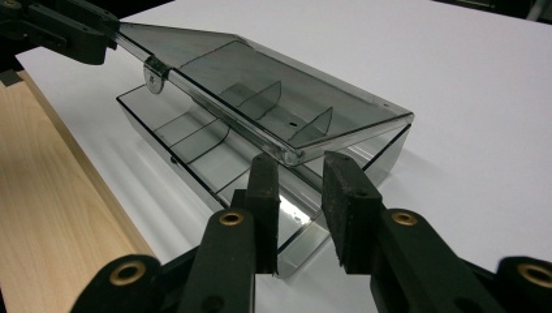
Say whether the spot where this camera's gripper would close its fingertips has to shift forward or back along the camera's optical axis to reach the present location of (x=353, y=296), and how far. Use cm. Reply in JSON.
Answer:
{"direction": "forward", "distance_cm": 4.1}

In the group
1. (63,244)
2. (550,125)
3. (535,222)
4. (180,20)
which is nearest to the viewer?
(535,222)

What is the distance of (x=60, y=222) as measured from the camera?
0.22 m

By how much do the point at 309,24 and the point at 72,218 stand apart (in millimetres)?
357

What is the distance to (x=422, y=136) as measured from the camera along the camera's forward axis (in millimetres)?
234

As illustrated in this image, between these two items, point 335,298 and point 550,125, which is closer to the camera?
point 335,298

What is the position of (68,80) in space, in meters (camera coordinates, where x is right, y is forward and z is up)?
(-0.244, 0.330, 0.089)

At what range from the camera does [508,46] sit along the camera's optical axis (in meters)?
0.32

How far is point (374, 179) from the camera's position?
0.600ft

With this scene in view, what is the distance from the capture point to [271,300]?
0.15 m

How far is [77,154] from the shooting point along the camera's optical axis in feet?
0.88

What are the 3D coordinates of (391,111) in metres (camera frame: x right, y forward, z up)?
(0.076, 0.186, 0.029)

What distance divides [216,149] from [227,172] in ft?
0.09

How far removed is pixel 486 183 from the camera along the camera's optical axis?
0.650 feet

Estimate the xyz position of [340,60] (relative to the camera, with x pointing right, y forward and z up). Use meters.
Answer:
(0.074, 0.323, 0.109)

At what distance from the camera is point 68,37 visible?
6.86 inches

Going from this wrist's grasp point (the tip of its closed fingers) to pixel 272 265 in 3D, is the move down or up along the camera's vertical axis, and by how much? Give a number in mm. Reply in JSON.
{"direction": "down", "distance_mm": 19}

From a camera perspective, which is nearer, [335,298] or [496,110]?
[335,298]

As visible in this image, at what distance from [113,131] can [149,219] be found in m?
0.12

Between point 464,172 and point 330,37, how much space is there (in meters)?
0.24

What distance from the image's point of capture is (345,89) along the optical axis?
0.669ft

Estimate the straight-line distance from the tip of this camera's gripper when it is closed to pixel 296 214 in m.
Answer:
0.08

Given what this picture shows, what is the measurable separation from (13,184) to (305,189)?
263mm

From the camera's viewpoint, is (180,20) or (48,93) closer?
(48,93)

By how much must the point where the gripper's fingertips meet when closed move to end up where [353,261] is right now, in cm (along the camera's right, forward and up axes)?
(1.3, -3.4, -2.3)

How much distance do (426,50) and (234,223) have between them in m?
0.35

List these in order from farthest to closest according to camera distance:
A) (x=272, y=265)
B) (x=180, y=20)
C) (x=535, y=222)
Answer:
(x=180, y=20), (x=535, y=222), (x=272, y=265)
